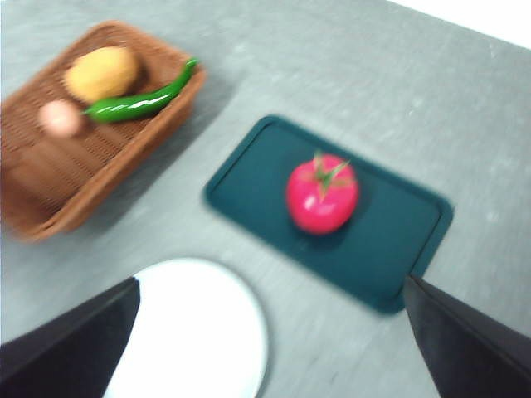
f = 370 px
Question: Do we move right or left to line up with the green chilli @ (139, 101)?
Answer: Left

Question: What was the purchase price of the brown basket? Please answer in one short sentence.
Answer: The price of the basket cannot be determined from the photo.

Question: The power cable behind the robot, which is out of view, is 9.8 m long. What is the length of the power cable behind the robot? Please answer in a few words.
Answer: 9.8 m

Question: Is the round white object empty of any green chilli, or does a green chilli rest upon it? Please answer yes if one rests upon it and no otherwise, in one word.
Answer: No

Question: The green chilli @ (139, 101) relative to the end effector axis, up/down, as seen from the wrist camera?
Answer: Up: 13 millimeters

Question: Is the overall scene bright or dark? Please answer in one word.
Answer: Bright

